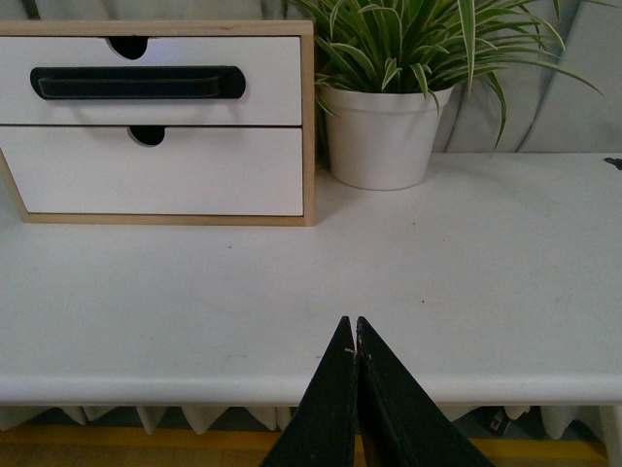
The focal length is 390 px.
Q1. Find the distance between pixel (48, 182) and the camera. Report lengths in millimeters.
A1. Approximately 426 mm.

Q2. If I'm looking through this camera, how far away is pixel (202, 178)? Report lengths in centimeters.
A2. Approximately 42.0 cm.

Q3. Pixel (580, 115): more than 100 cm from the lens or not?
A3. Nope.

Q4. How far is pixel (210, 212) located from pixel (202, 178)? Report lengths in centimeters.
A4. Approximately 4.2 cm.

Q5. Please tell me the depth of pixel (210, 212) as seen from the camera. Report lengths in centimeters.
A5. Approximately 44.3 cm.

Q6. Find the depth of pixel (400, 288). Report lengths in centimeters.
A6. Approximately 35.7 cm.

